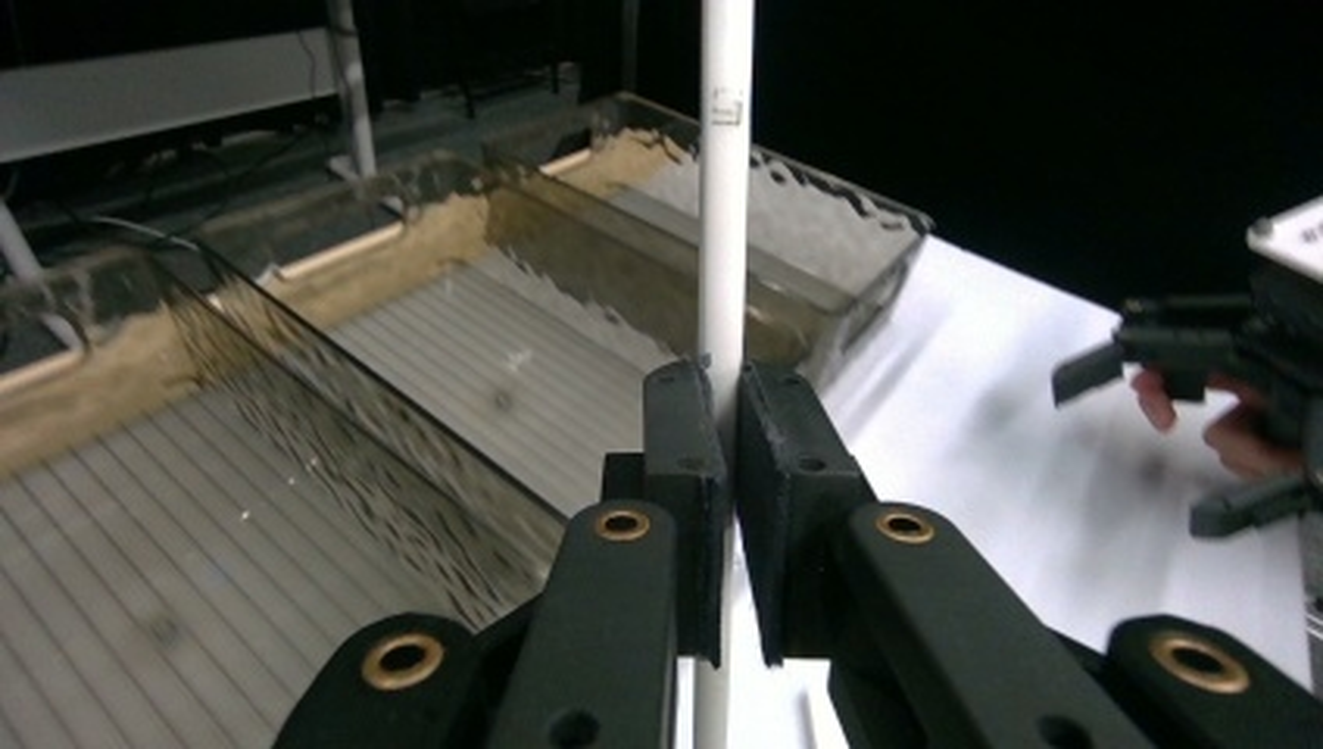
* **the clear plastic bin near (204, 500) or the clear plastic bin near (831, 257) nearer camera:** clear plastic bin near (204, 500)
